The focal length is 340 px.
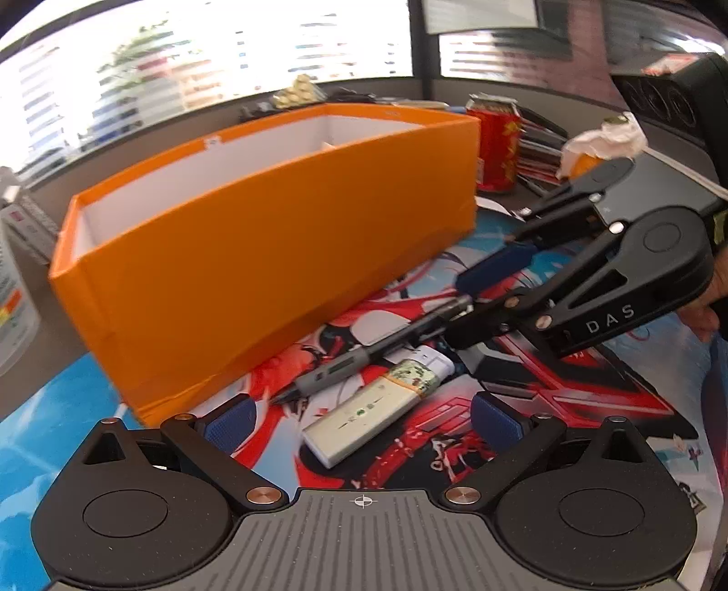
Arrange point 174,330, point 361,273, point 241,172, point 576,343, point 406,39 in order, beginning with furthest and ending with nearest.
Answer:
point 406,39 > point 241,172 > point 361,273 > point 174,330 > point 576,343

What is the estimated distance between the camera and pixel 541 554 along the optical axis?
4.0 centimetres

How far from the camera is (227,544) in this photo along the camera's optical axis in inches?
1.79

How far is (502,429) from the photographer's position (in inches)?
4.12

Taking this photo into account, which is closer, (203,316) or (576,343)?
(576,343)

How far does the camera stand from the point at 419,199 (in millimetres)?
209

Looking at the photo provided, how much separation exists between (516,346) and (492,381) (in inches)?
1.21

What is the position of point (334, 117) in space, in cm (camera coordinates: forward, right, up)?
(33.4, -3.4, 22.0)

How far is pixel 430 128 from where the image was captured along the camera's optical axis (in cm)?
18.7

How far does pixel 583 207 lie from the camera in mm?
151

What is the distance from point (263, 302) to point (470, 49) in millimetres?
639

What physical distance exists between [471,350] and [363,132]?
25.6cm

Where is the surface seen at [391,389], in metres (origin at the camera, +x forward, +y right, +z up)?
(0.158, 0.012, -0.036)

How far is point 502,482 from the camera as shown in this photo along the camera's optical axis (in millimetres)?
63

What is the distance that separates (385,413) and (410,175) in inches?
5.42

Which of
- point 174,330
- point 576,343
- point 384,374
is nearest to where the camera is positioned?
point 576,343

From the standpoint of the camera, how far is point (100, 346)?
0.11m

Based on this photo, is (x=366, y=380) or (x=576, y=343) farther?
(x=366, y=380)

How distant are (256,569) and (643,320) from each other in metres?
0.14

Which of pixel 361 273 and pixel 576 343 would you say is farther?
pixel 361 273

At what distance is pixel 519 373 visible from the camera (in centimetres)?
17.0

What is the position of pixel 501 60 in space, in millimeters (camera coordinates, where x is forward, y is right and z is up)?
(449, 245, 456)

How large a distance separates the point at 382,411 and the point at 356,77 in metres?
0.59
